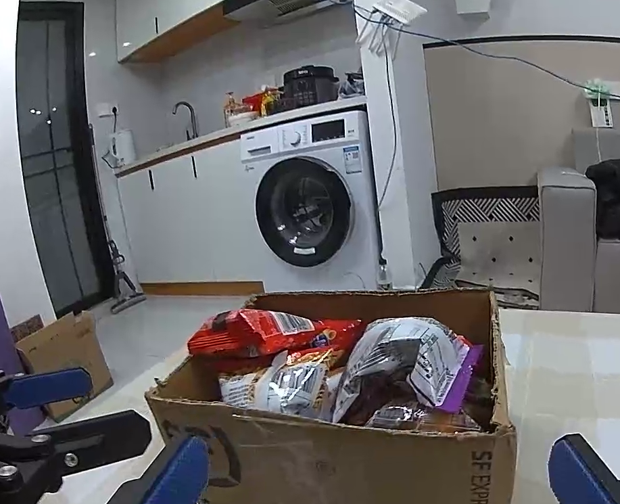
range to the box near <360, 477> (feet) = 0.6
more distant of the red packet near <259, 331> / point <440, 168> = point <440, 168>
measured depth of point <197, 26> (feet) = 8.1
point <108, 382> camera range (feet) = 5.3
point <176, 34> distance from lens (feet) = 8.4
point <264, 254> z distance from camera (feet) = 7.6
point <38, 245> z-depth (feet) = 8.1
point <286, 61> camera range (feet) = 8.0
